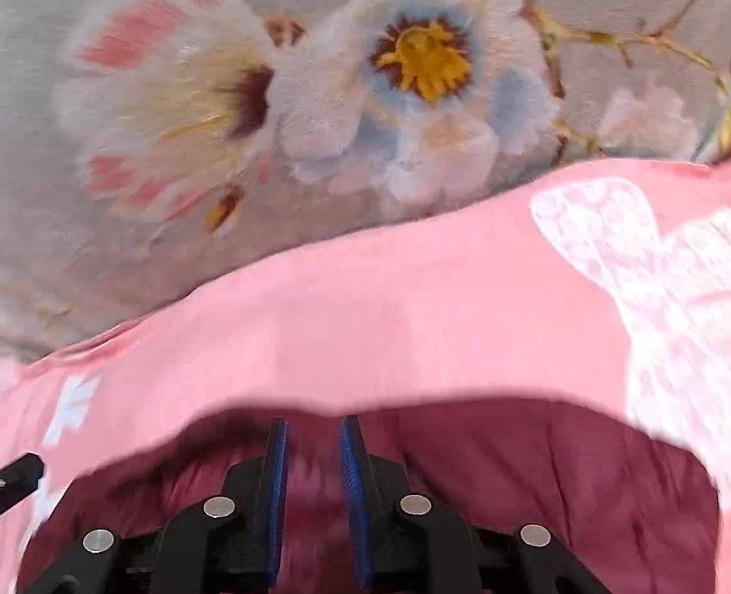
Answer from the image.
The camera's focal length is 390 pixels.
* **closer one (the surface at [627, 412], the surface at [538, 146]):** the surface at [627, 412]
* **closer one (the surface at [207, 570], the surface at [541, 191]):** the surface at [207, 570]
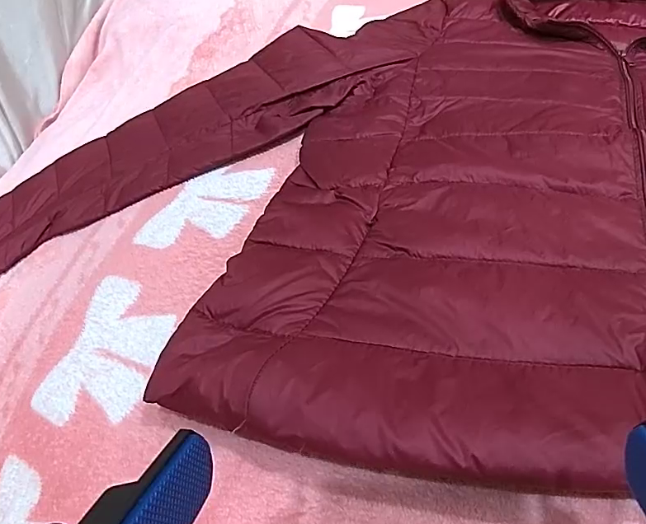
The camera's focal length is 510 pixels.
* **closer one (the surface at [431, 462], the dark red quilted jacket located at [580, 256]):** the surface at [431, 462]
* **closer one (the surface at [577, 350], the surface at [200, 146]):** the surface at [577, 350]
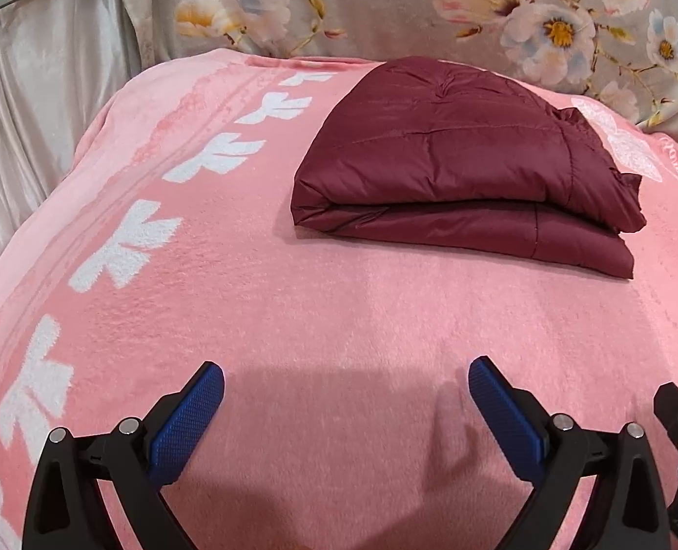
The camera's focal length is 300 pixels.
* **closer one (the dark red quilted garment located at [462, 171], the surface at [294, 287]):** the dark red quilted garment located at [462, 171]
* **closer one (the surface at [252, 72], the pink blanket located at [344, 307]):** the pink blanket located at [344, 307]
